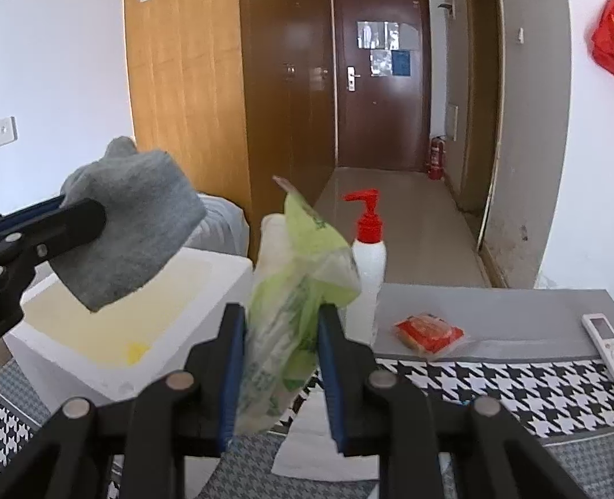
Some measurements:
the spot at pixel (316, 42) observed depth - 8.1 feet.
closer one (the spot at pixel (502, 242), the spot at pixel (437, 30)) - The spot at pixel (502, 242).
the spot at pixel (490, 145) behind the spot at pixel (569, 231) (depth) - 4.1 feet.
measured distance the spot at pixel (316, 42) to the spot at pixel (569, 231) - 7.5 feet.
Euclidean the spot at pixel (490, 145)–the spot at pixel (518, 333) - 8.0 feet.
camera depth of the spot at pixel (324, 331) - 0.4 feet.
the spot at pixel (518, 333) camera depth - 1.4 feet.
